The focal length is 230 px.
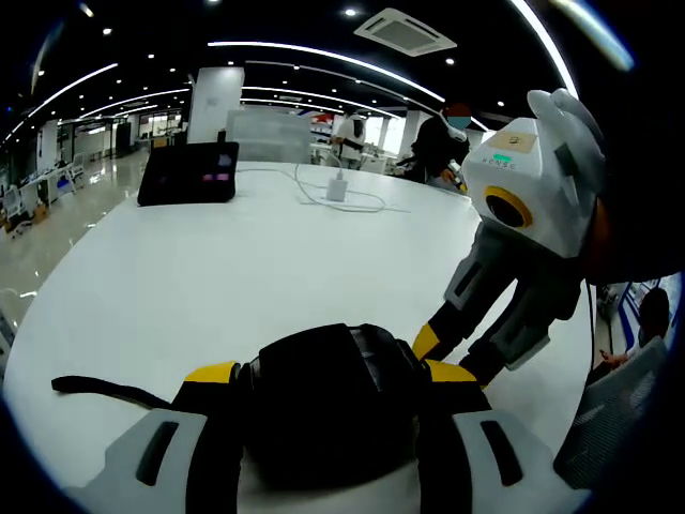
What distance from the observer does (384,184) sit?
90.9 cm

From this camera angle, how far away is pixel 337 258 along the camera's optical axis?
1.011 ft

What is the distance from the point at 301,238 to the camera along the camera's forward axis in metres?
0.343

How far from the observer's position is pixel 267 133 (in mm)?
952

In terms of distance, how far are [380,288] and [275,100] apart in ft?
21.588

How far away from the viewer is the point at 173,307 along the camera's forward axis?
173 millimetres

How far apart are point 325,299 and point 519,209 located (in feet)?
0.639

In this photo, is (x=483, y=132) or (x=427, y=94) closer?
(x=427, y=94)

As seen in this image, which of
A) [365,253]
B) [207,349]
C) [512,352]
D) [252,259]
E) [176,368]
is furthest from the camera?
[365,253]

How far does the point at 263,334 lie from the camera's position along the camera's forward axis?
0.178 m

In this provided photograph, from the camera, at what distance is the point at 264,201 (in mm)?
462

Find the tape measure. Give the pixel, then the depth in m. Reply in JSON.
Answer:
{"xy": [326, 412], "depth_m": 0.062}

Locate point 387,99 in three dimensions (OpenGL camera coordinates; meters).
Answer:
(1.361, 4.368, -4.910)

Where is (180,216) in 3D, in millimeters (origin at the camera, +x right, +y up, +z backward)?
(-287, 79, -336)

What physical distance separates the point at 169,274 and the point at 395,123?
21.208 feet

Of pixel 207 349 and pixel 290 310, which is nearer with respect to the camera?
pixel 207 349

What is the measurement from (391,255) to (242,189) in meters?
0.408

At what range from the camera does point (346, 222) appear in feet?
1.423
